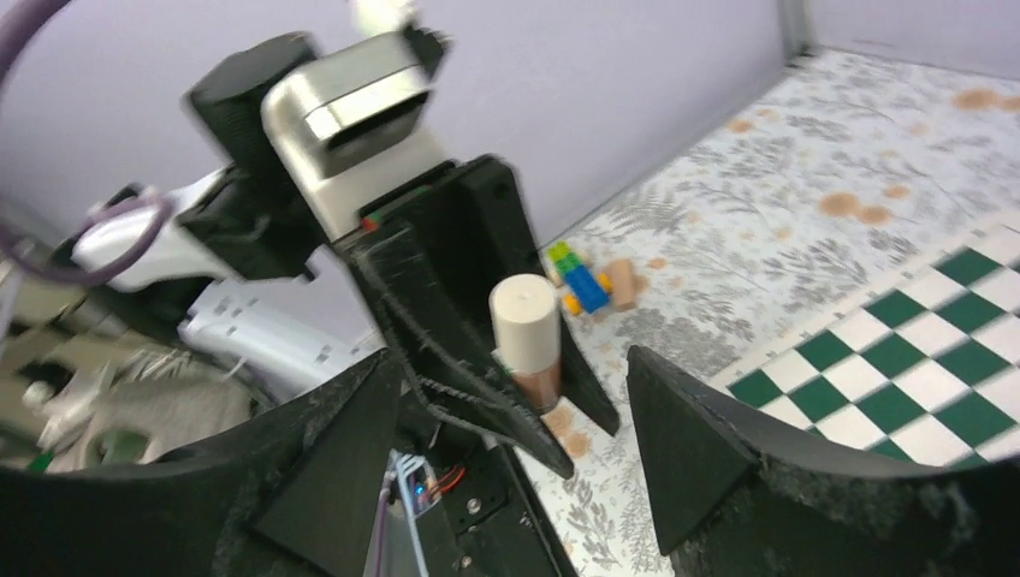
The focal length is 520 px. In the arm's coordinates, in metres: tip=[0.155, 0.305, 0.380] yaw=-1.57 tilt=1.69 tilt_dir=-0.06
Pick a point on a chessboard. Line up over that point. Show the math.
Chessboard: pixel (890, 378)
Spot straight below the gripper: below the image
Gap right in the image ≈ 0.179 m
Gap up in the image ≈ 0.182 m
Image right, in the arm's axes = (cos(yaw), sin(yaw)) = (cos(-1.57), sin(-1.57)) = (0.001, -1.000)
Image up, in the arm's axes = (-sin(yaw), cos(yaw)) = (1.000, 0.001)
Move = gap right × image right + gap up × image up = 0.179 × (0.001, -1.000) + 0.182 × (1.000, 0.001) = (0.182, -0.179) m
New position = tip + move = (0.155, 0.305) + (0.182, -0.179) = (0.337, 0.126) m
Length of the move = √(0.182² + (-0.179)²) = 0.255 m
Lined up before the move (within 0.02 m)? 0.255 ≥ 0.02, so no
